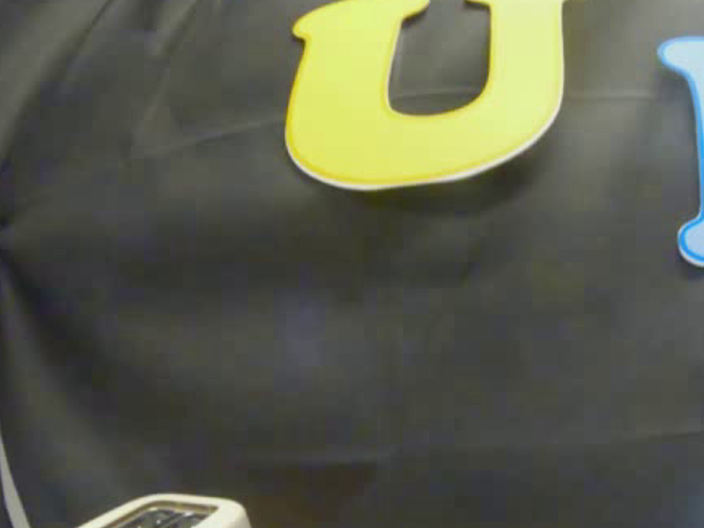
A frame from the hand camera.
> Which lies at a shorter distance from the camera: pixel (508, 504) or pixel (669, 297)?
pixel (508, 504)
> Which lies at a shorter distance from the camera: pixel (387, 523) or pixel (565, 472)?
pixel (387, 523)
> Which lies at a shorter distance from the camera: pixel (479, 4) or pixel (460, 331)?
pixel (460, 331)
